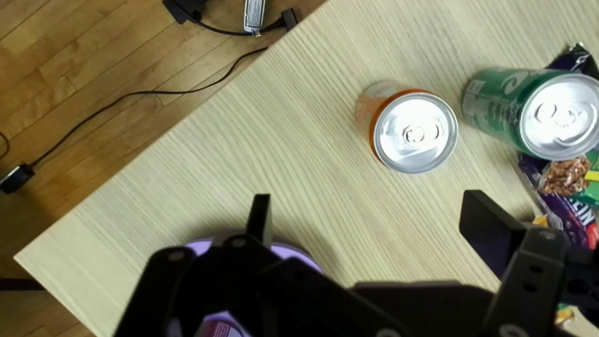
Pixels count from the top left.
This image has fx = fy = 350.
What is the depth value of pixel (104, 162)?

1.132 m from the camera.

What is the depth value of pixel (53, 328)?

1.336 m from the camera.

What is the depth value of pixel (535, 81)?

0.223 m from the camera.

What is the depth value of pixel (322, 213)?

0.358 m from the camera.

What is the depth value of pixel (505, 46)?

0.305 m from the camera.

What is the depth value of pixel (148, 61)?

1.031 m from the camera.

